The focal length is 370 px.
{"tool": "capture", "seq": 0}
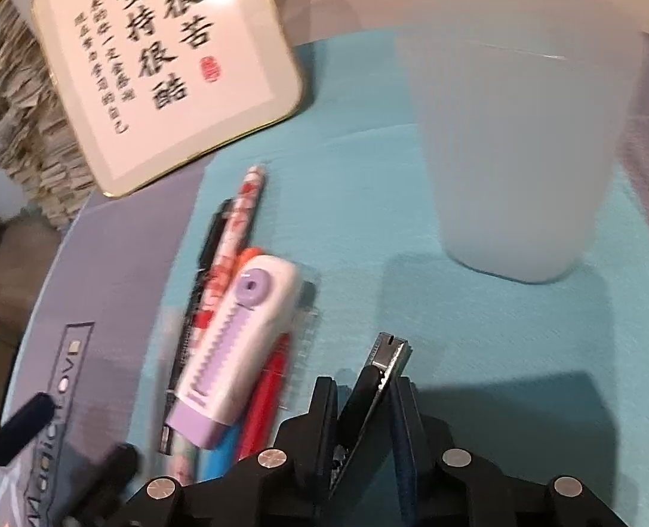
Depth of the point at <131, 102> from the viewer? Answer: approx. 238 mm
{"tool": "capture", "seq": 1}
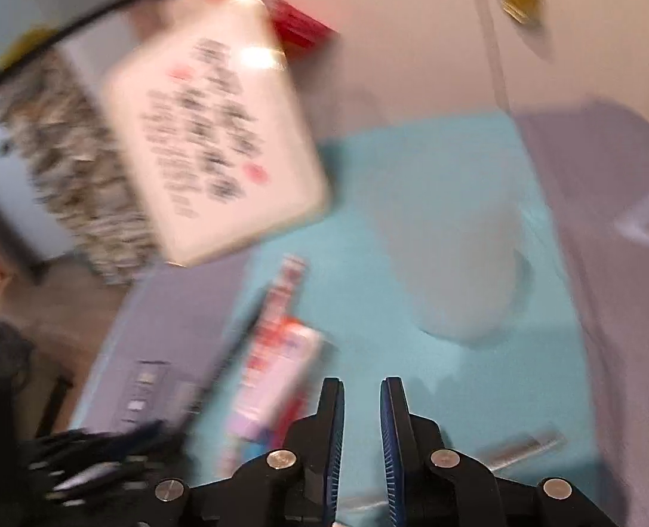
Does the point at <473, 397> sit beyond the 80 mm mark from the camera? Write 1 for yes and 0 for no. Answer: 1
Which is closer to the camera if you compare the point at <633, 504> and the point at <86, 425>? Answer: the point at <633, 504>
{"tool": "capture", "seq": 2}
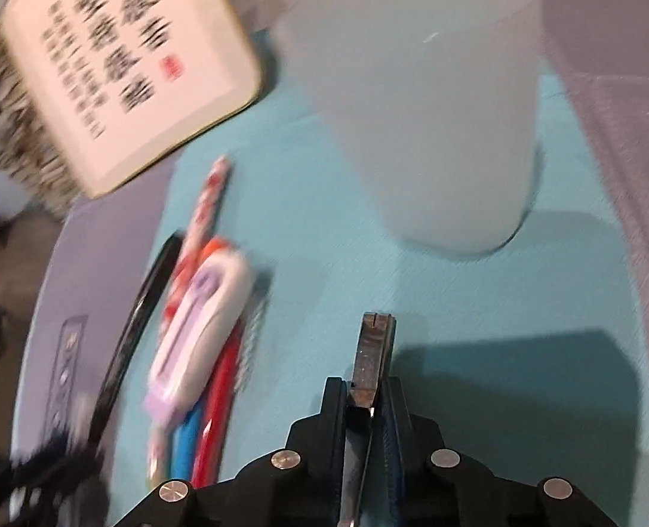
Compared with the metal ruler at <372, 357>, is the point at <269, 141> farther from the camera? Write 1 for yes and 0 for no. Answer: 1
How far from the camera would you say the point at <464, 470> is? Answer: approx. 67 mm
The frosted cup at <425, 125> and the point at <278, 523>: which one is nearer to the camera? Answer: the point at <278, 523>
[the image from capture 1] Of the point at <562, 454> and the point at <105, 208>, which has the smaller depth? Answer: the point at <562, 454>
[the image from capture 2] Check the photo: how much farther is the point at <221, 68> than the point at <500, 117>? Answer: approx. 150 mm
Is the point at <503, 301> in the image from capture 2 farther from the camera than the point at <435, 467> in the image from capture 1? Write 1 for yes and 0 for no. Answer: 1
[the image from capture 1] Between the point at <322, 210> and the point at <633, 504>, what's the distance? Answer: approx. 327 mm
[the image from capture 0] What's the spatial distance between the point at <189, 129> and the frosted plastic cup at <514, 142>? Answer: approx. 234 mm
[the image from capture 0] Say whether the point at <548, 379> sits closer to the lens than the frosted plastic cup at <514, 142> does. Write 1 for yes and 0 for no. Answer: 0
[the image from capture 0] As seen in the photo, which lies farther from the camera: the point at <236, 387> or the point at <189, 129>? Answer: the point at <189, 129>
